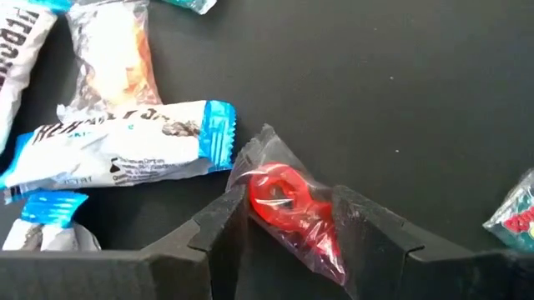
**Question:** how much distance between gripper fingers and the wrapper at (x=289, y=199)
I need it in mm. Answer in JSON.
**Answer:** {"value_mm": 7}

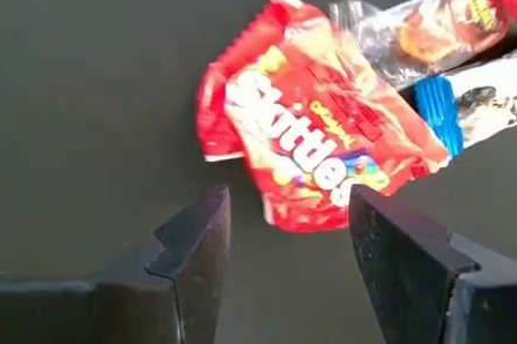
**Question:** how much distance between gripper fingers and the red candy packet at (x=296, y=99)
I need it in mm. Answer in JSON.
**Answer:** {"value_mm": 37}

